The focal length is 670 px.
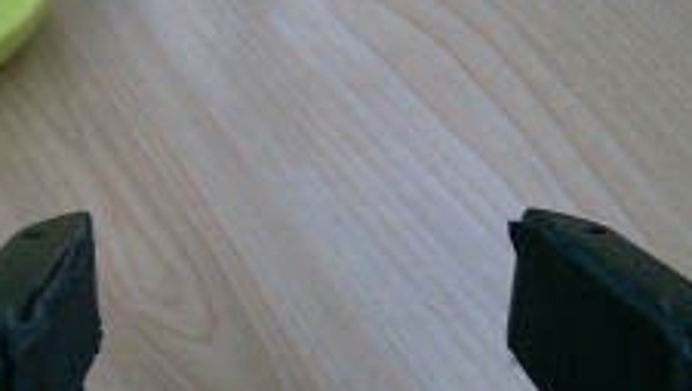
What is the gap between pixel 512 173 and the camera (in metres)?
0.214

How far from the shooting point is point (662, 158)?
228 millimetres

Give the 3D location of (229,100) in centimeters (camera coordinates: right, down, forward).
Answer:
(-3.6, -2.9, 20.1)

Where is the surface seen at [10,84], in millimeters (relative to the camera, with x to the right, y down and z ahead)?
(-100, -33, 188)

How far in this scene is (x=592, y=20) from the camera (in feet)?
0.789

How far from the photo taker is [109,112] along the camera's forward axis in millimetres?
192

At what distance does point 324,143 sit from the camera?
20.4 centimetres

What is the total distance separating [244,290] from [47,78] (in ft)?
0.287

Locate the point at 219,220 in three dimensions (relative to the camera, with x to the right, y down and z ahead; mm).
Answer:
(-36, 7, 188)

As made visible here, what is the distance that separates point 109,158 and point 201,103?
32 millimetres

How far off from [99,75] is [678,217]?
182mm

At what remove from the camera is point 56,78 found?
0.629ft

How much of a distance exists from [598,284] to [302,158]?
12.5cm

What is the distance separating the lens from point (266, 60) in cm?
20.9

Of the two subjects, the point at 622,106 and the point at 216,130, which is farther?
the point at 622,106

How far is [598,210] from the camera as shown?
0.216 meters

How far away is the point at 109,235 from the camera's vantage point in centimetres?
18.0

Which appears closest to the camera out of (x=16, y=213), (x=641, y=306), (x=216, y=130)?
(x=641, y=306)

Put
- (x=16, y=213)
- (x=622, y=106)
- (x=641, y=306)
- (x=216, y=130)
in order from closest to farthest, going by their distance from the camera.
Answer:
1. (x=641, y=306)
2. (x=16, y=213)
3. (x=216, y=130)
4. (x=622, y=106)

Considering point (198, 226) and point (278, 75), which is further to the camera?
point (278, 75)

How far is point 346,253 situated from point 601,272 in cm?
11.3

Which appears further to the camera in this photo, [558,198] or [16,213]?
[558,198]

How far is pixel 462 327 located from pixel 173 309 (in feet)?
0.266
